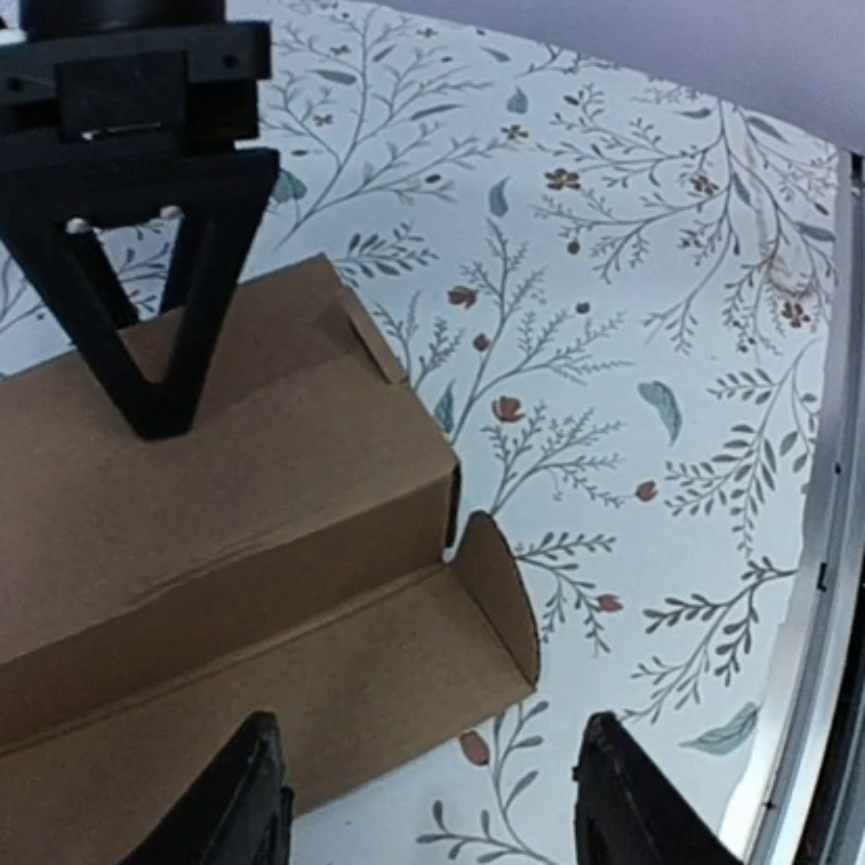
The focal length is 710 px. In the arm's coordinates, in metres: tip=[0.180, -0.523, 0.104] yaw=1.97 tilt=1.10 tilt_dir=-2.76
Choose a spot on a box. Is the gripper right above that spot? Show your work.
Box: pixel (67, 599)
Going straight down, the gripper lands at: (417, 803)
Offset right in the image ≈ -0.086 m
Offset up in the image ≈ 0.036 m
Image right, in the arm's axes = (cos(yaw), sin(yaw)) = (cos(1.97), sin(1.97)) = (-0.389, 0.921)
Image up, in the arm's axes = (-sin(yaw), cos(yaw)) = (-0.921, -0.389)
Move = offset right × image right + offset up × image up = -0.086 × (-0.389, 0.921) + 0.036 × (-0.921, -0.389) = (0.000, -0.093) m
New position = tip + move = (0.180, -0.523) + (0.000, -0.093) = (0.180, -0.616) m
Distance to move = √(0.000² + (-0.093)²) = 0.093 m
Lined up (within 0.02 m)? 0.093 ≥ 0.02, so no
